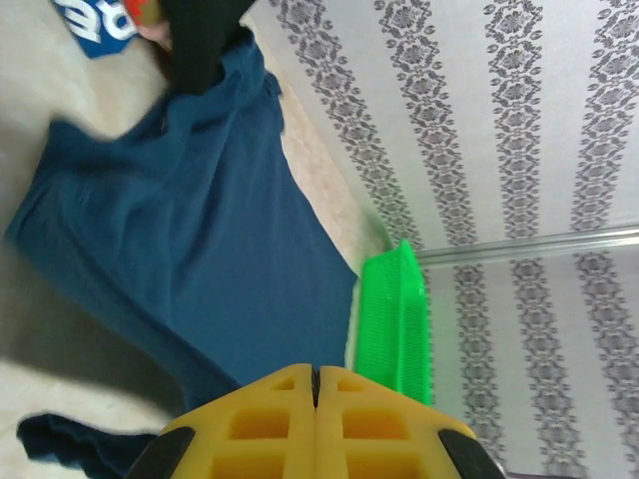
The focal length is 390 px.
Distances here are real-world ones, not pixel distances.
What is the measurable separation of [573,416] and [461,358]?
230 millimetres

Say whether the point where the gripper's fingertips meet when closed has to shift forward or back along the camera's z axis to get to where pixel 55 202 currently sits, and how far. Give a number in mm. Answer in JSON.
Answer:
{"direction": "forward", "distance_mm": 152}

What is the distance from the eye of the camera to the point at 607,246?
2.893 feet

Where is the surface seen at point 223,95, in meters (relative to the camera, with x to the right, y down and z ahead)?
(-0.093, -0.152, 0.404)

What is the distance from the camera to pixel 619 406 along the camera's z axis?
73.5 centimetres

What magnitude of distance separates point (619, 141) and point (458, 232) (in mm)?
367

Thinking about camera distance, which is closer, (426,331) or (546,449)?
(546,449)

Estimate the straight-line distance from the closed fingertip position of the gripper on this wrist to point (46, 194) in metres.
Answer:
0.24

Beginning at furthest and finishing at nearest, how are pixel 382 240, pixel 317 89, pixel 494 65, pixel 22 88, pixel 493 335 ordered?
pixel 382 240 > pixel 493 335 > pixel 317 89 > pixel 494 65 > pixel 22 88

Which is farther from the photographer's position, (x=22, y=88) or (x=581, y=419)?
(x=581, y=419)

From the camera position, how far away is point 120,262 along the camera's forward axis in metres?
0.28

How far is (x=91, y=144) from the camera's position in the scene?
286 millimetres

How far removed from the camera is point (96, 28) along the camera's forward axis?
0.29m

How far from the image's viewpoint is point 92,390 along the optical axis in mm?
277

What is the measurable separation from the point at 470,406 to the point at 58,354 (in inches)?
32.35

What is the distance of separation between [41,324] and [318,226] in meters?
0.45

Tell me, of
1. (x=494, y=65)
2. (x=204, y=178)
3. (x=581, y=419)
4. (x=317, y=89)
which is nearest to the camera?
(x=204, y=178)

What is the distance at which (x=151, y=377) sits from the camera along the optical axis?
1.065ft

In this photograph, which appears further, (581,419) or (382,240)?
(382,240)

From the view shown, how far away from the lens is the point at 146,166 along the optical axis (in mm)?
323

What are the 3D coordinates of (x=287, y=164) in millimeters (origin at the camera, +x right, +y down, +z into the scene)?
(-38, -116, 583)

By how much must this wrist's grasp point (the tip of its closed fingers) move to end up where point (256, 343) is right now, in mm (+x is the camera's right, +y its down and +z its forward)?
(-65, 80, 351)

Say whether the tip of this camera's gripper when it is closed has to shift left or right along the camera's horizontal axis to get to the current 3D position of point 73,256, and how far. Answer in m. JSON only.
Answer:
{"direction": "left", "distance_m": 0.151}

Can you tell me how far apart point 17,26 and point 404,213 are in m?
0.78

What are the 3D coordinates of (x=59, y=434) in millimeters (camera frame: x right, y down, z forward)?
(-162, 123, 248)

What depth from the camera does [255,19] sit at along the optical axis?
0.56 m

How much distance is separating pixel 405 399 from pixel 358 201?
84.3cm
